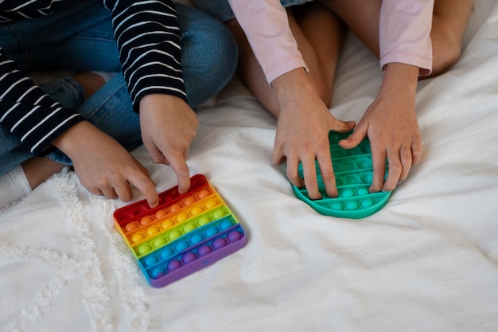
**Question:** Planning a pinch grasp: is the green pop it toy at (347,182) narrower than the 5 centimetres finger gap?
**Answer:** Nope

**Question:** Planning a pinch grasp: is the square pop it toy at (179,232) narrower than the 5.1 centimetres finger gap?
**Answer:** Nope

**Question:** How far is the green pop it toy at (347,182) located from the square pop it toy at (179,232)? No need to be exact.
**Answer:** 19 centimetres

